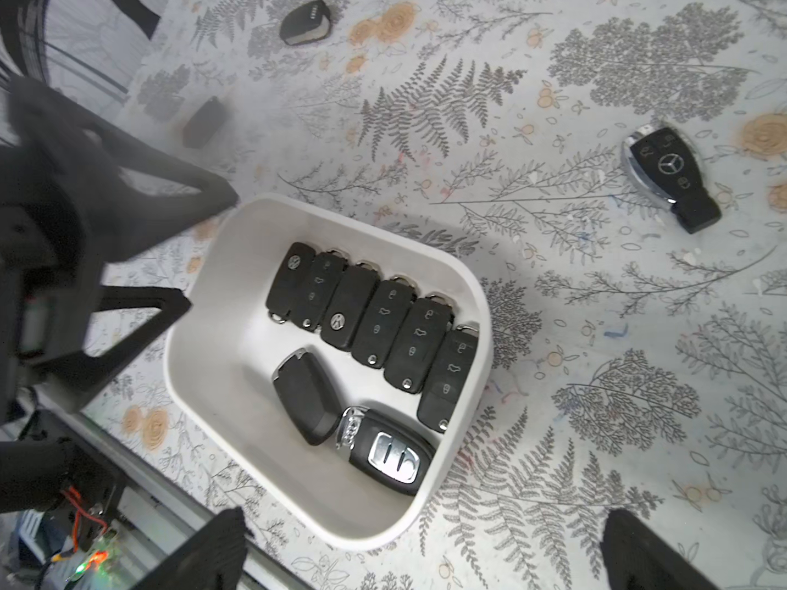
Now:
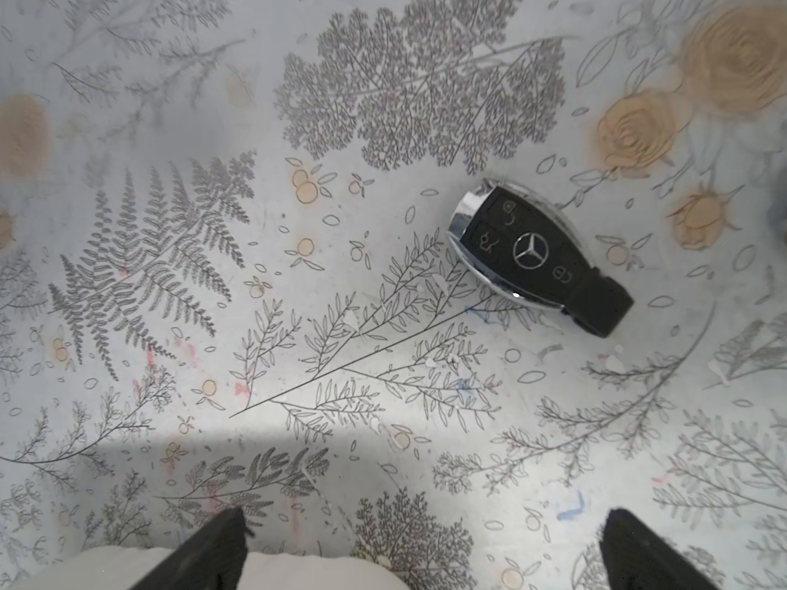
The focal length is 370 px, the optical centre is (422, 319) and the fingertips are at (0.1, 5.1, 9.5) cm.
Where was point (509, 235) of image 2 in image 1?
[661, 152]
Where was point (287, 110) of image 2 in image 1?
[557, 56]
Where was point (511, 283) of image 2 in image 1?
[648, 177]
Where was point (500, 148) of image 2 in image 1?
[678, 115]
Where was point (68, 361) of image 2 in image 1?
[351, 142]
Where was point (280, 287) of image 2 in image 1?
[500, 145]
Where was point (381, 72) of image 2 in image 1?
[625, 54]
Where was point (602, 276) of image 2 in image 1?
[708, 194]
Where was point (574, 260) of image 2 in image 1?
[695, 178]
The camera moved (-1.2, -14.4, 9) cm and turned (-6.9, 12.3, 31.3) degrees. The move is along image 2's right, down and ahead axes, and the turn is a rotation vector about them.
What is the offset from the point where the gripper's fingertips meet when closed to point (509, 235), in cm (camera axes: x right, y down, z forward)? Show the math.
Match in image 1: (661, 152)
Lens distortion: small
Corrected for the turn = (661, 152) rotated by (6.9, -12.3, -31.3) degrees = (451, 32)
Parallax in y = 32 - 235 = -203 px
Pixels from centre = 32 - 319 = -287 px
Depth = (focal length * move down - pixels from centre * move ahead) / parallax = (370 * (-14.4) - (-287) * 9) / (-203) = (-5328 - (-2583)) / (-203) = -2745 / (-203) = 13.5 cm
Right of the camera ≈ 3.2 cm
Down from the camera ≈ -2.8 cm
Offset = (right, down, depth) - fingertips = (3.2, -2.8, 13.5) - (0.1, 5.1, 9.5) = (3.1, -7.9, 4.0) cm
Is that point where the fingertips would close? no
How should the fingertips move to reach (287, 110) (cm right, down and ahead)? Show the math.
Match in image 1: (557, 56)
Lens distortion: small, but non-square pixels can throw off triangulation
Depth by eye ≈ 17.8 cm
Right of the camera ≈ -6.5 cm
Down from the camera ≈ -9.4 cm
Offset = (right, down, depth) - fingertips = (-6.5, -9.4, 17.8) - (0.1, 5.1, 9.5) = (-6.6, -14.5, 8.3) cm
Is that point where the fingertips would close? no
